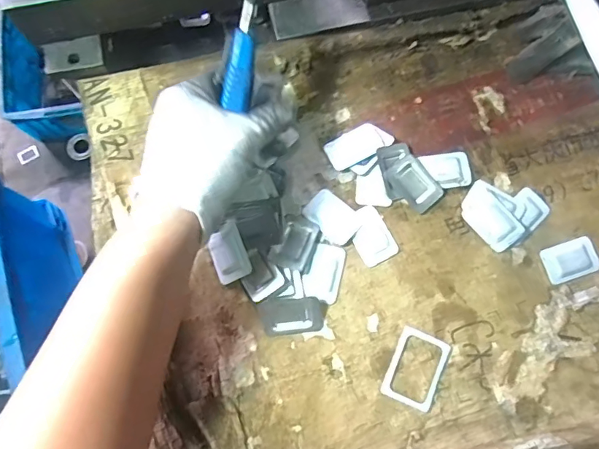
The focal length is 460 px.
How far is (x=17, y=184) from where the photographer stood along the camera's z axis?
125.7 centimetres

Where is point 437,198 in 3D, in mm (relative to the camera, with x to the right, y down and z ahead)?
(101, -19, 334)

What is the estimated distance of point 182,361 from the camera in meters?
0.310

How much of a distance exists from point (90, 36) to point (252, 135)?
16.7 centimetres

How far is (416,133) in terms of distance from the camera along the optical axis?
1.146ft

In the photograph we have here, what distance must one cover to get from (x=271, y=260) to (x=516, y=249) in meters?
0.178

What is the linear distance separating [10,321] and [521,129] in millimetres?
460

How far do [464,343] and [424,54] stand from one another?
0.224 m

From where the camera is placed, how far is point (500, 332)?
1.055ft

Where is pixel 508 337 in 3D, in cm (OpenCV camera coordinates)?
(14.7, 7.9, 31.9)

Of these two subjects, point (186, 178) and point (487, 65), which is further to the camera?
point (487, 65)

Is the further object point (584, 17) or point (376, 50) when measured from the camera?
point (376, 50)

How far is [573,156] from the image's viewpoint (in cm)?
34.1

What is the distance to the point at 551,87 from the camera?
1.151 ft

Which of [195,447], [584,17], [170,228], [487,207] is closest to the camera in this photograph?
[170,228]

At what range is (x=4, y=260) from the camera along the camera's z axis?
44.3cm

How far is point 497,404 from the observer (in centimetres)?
31.0

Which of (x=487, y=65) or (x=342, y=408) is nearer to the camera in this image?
(x=342, y=408)

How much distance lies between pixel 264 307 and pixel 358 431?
10.4cm

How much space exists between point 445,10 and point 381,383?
0.286 m

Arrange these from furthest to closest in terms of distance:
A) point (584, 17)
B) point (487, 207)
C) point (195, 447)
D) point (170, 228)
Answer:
point (487, 207), point (195, 447), point (584, 17), point (170, 228)

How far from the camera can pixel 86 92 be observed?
0.345m

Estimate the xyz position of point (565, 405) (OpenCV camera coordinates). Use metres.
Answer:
(0.182, 0.124, 0.311)
